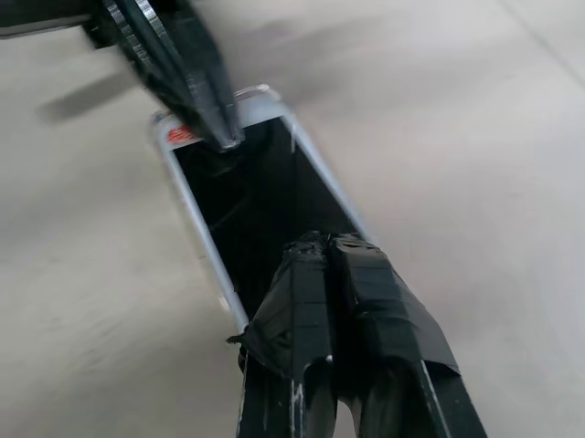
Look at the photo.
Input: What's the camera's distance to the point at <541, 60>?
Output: approximately 20 cm
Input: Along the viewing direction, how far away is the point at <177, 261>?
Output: approximately 13 cm
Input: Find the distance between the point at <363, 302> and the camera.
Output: approximately 6 cm
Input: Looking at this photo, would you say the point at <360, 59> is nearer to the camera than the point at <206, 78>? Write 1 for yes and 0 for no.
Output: 0
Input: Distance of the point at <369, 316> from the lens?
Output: approximately 6 cm
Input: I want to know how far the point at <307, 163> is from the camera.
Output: approximately 16 cm
